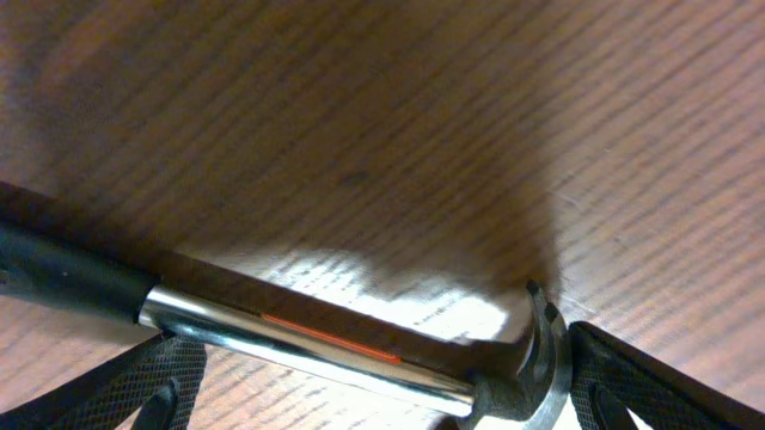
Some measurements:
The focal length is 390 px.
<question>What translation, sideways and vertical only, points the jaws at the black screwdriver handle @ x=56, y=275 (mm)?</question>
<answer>67 mm left; 26 mm up</answer>
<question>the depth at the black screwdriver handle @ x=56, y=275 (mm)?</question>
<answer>about 80 mm</answer>
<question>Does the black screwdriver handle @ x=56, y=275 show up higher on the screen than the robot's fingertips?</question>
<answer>yes</answer>
